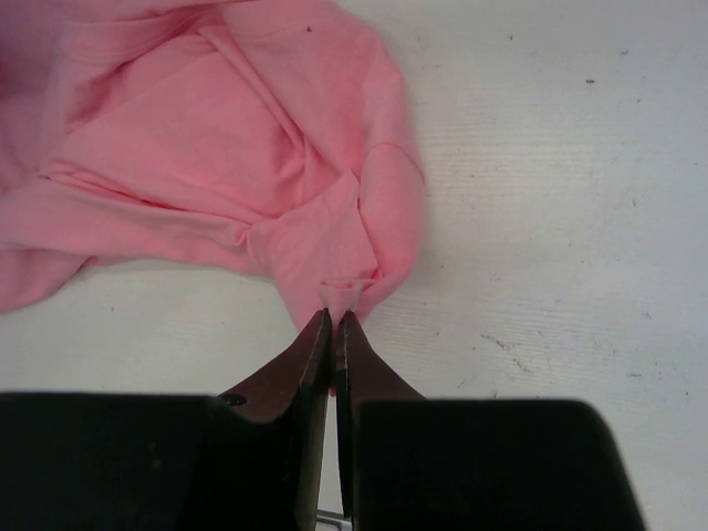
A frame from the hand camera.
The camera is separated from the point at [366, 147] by 24.0cm.
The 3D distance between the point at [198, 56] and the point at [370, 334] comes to 21.2cm.
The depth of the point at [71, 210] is 28.4cm.
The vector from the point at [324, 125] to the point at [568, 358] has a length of 20.3cm.
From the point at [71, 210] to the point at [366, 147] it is 20.1cm.
